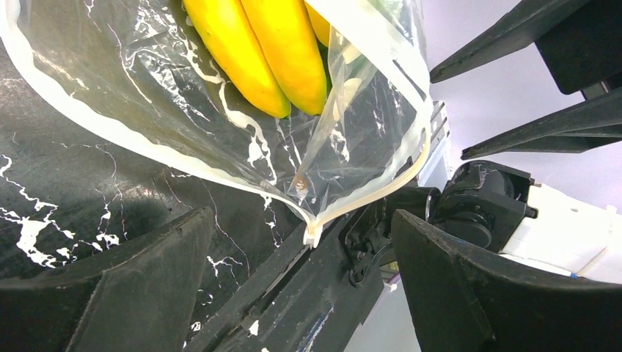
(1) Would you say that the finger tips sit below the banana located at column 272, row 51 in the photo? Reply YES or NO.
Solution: YES.
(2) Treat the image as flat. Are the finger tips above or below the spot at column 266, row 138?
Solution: Below.
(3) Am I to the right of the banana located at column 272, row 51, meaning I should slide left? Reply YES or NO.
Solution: YES
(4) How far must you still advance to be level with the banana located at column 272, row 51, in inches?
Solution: Roughly 3.9 inches.
